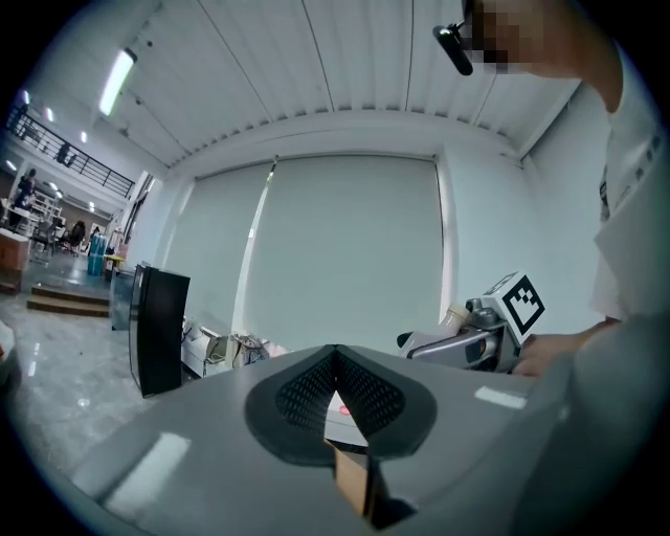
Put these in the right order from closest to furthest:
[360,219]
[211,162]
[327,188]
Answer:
[360,219] → [327,188] → [211,162]

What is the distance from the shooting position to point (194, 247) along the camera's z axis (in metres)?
1.66

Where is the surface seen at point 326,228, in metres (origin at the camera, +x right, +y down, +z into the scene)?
(-0.069, -0.332, 1.324)

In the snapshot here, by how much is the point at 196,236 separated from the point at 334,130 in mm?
2126

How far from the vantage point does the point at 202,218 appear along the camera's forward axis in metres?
1.74

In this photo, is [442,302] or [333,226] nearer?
[442,302]

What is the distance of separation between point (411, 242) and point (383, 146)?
1045 millimetres

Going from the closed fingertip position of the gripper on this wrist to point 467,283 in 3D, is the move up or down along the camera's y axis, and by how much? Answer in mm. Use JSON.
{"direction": "down", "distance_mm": 48}

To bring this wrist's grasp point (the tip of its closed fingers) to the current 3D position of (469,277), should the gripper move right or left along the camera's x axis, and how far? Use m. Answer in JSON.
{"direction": "right", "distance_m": 0.868}

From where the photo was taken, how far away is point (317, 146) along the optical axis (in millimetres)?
1457

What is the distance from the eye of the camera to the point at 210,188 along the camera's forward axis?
1.84 metres

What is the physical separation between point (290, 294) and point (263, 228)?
729 millimetres

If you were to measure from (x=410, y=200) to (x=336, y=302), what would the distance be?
1.06m

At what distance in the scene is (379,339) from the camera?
107.0 cm

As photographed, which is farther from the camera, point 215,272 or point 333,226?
point 215,272

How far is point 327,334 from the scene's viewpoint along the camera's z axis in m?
1.16

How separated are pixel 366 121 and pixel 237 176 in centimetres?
172.8

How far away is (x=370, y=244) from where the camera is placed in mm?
1220

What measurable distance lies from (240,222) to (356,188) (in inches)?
50.56

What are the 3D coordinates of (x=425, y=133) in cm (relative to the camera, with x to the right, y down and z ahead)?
(85.3, -125.4, 108.1)

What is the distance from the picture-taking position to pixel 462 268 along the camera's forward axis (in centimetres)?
85.8

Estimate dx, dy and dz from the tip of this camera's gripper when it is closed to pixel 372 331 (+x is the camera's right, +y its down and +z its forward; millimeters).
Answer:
(271, 417, 983)

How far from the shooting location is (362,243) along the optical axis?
1233 millimetres

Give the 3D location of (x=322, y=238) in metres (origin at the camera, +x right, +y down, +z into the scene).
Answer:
(-0.095, -0.248, 1.313)

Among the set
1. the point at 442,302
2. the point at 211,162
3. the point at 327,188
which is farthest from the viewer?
the point at 211,162

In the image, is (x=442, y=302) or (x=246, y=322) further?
(x=246, y=322)

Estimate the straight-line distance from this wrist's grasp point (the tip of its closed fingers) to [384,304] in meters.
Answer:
1.09
